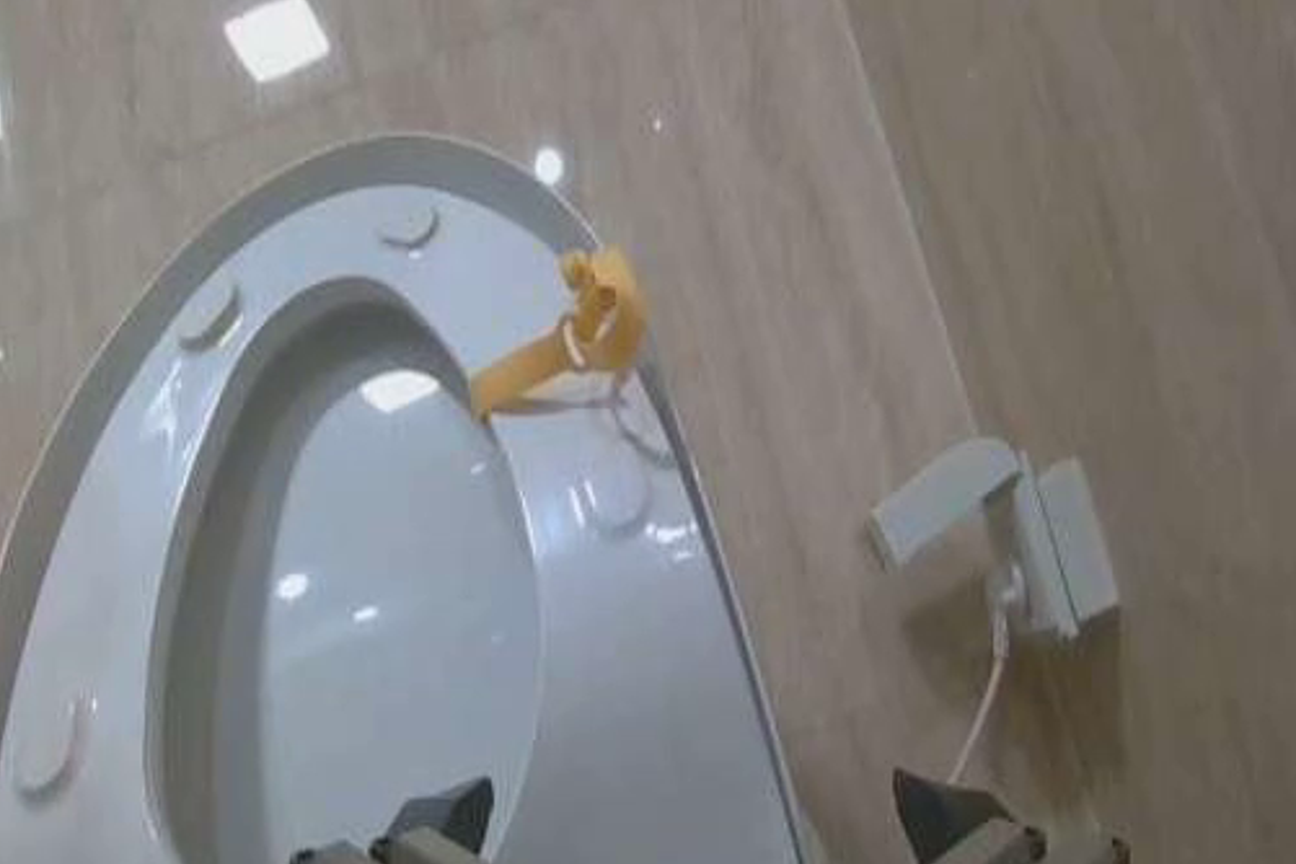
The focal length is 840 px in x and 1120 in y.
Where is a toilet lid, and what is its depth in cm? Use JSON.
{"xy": [309, 570], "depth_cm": 48.9}
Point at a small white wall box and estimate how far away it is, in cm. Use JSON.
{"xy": [1056, 583], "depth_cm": 59.2}
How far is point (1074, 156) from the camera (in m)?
0.515
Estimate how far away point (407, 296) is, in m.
0.490
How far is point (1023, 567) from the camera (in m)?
0.612
